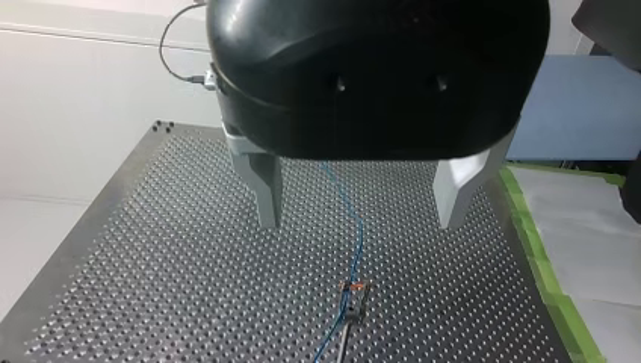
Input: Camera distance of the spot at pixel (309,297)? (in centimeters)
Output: The depth is 70.3 centimeters.
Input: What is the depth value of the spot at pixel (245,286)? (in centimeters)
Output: It's roughly 70.8 centimeters from the lens.
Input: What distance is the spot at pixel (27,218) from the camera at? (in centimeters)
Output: Roughly 176.7 centimeters from the viewpoint.
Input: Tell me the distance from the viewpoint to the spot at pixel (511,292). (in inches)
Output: I'd estimate 29.8 inches.
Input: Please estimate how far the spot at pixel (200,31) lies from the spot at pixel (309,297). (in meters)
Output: Around 1.070 meters, point to point.
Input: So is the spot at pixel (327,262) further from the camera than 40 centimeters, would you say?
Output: yes
